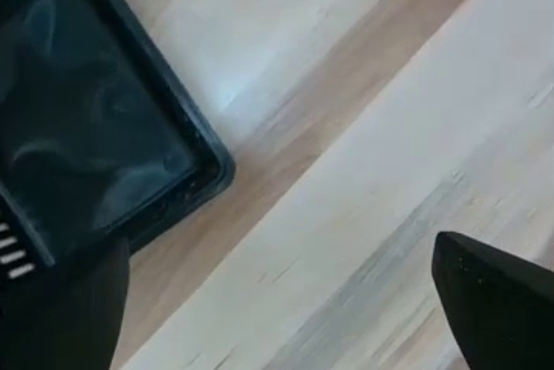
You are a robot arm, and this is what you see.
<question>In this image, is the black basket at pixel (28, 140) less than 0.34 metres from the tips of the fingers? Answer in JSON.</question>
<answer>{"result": true}</answer>
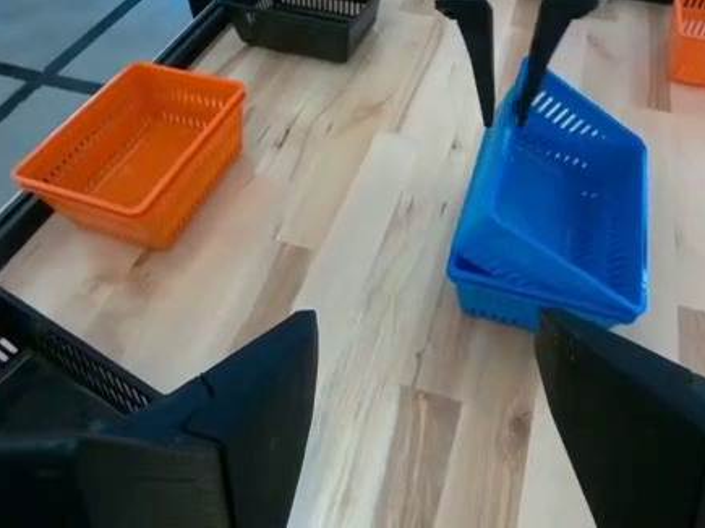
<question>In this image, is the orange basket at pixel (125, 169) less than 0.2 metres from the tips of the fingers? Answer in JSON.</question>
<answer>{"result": false}</answer>
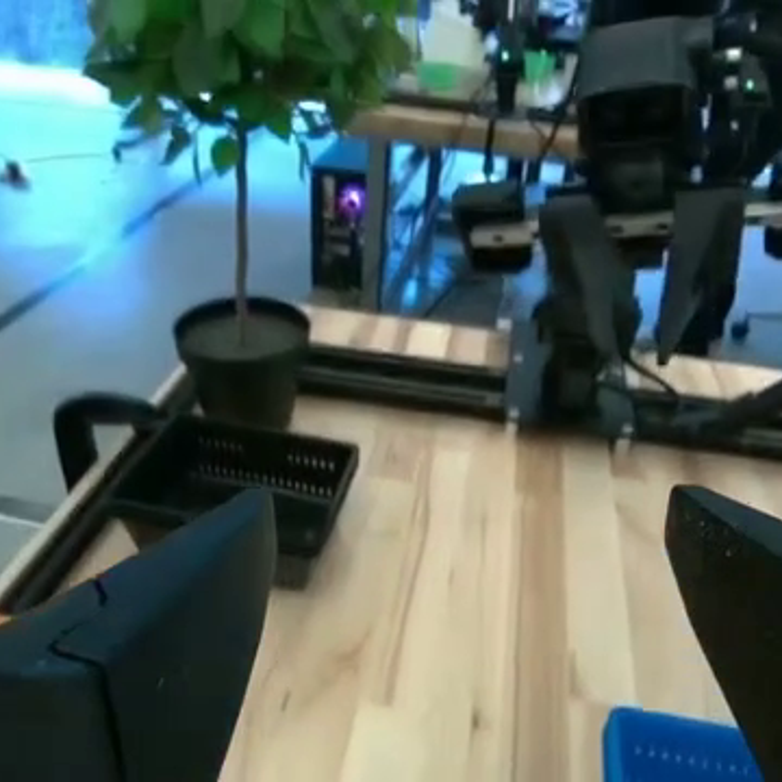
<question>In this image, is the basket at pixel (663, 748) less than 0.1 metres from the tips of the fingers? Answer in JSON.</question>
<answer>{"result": false}</answer>
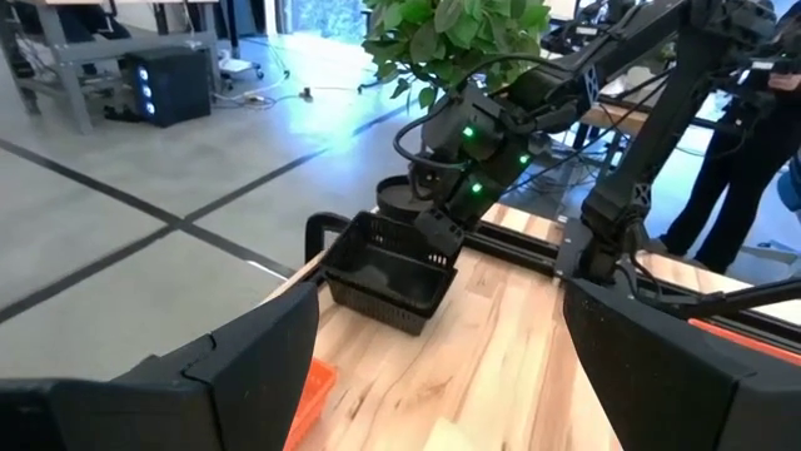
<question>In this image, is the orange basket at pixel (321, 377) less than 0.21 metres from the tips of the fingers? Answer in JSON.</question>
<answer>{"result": false}</answer>
